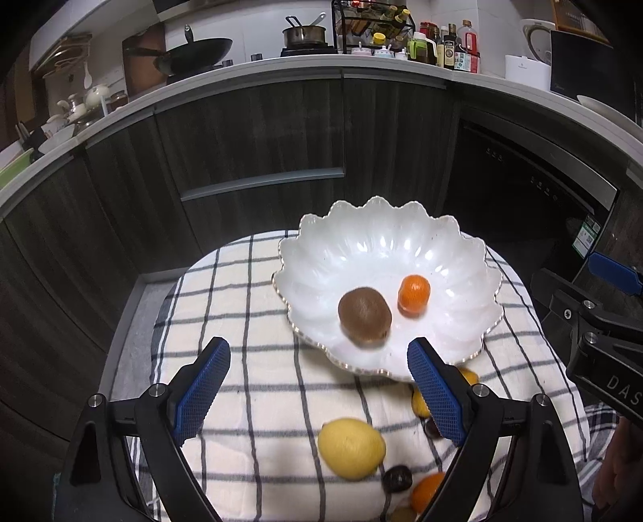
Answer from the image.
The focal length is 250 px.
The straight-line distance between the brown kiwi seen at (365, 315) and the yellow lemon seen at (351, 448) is 13.3 cm.
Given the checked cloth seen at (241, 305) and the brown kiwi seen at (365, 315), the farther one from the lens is the checked cloth.
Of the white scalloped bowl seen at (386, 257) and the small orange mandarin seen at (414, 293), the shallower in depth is the small orange mandarin.
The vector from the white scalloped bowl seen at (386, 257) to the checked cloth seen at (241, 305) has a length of 22.8 cm.
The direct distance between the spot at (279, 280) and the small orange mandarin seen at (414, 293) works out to 15.7 cm.
